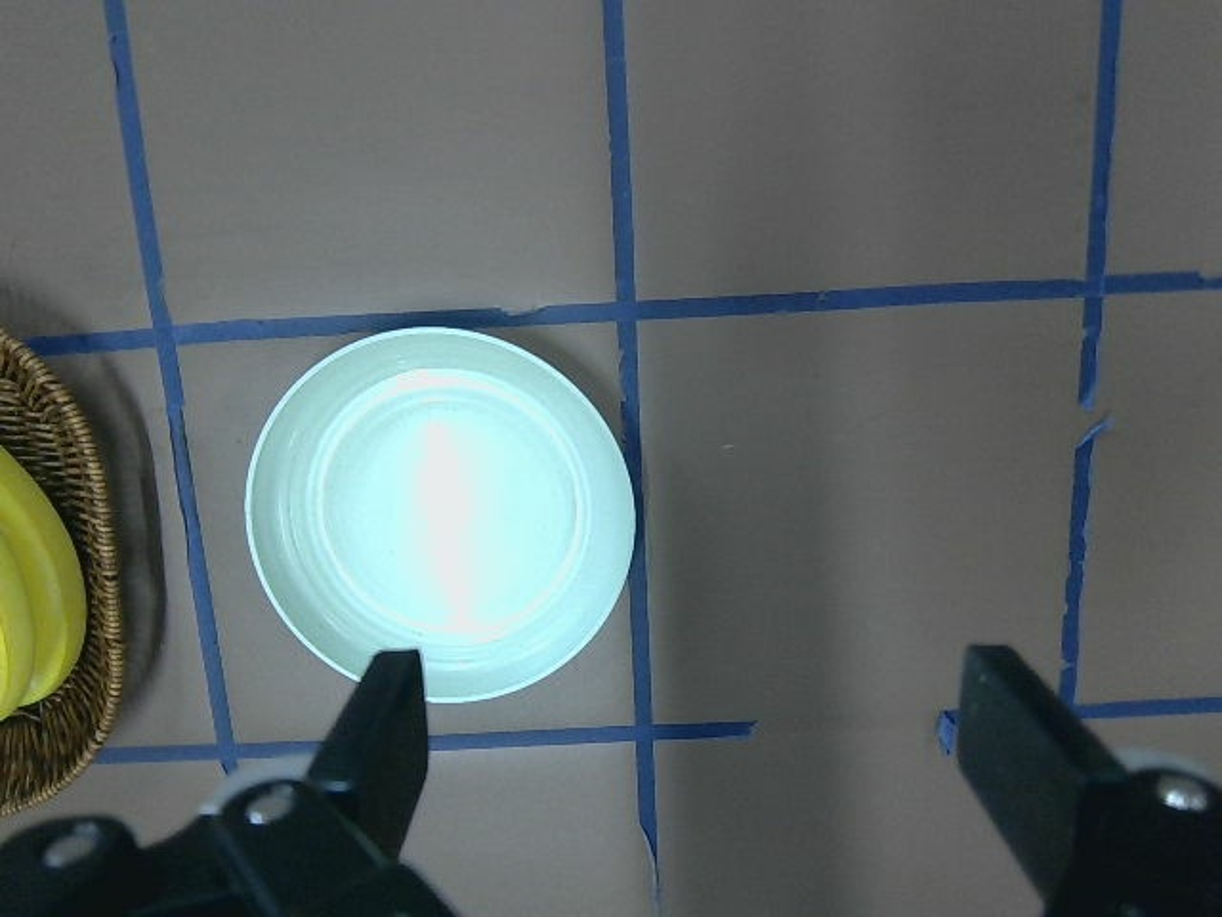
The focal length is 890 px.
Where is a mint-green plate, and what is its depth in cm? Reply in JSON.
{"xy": [440, 514], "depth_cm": 47.3}
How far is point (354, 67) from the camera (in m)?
0.433
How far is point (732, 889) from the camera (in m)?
0.529
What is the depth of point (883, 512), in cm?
48.1
